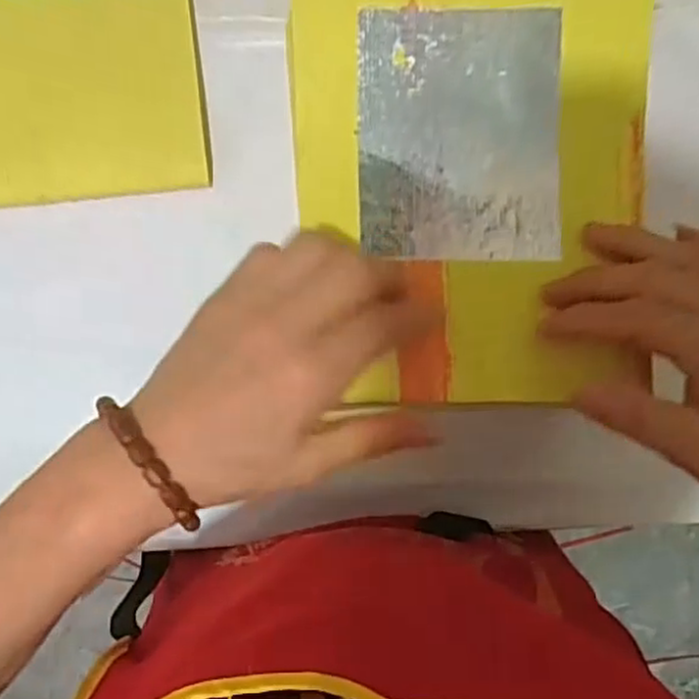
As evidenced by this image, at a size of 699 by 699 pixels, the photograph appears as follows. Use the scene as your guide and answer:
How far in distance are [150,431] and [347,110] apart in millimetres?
172

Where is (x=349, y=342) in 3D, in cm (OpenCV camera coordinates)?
(0.0, -0.1, 27.1)

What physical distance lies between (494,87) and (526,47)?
0.020m

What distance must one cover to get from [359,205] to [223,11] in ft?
0.704

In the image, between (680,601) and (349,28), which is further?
(680,601)

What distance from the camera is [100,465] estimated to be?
10.73 inches

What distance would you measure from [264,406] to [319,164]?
0.134 meters

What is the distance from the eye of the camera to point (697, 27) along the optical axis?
46.0 cm

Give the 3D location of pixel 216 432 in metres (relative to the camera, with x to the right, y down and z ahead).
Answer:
(-0.047, 0.030, 0.257)

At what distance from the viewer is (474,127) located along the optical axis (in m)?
0.348

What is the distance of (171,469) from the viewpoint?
260 mm

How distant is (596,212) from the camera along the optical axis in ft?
1.130

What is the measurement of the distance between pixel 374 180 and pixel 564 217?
0.286 feet

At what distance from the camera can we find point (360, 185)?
13.59 inches

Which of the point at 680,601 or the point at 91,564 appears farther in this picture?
the point at 680,601

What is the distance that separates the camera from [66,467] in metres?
0.274

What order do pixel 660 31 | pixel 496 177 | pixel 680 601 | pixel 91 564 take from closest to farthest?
1. pixel 91 564
2. pixel 496 177
3. pixel 660 31
4. pixel 680 601

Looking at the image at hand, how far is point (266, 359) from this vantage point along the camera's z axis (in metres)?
0.257

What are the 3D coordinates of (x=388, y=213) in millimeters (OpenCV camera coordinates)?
(17, -57, 341)

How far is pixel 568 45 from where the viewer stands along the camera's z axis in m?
0.347

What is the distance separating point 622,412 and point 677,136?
8.86 inches

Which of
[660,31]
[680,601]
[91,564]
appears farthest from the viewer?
[680,601]
